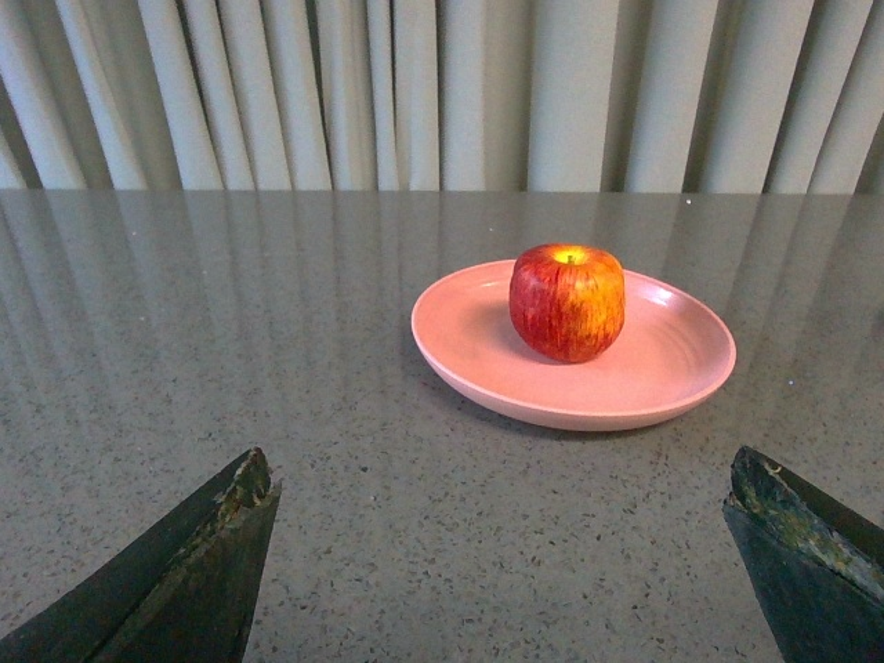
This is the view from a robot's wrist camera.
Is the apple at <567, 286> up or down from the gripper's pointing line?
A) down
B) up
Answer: A
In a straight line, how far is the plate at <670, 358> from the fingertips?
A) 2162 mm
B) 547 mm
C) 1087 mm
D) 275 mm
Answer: D
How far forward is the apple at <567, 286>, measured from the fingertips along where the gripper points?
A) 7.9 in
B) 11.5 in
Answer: A
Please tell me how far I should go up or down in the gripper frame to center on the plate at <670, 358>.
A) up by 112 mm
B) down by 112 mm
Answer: B
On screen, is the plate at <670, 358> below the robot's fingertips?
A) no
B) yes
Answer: A
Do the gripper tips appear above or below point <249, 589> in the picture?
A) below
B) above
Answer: B
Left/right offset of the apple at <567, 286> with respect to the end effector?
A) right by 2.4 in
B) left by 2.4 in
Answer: A
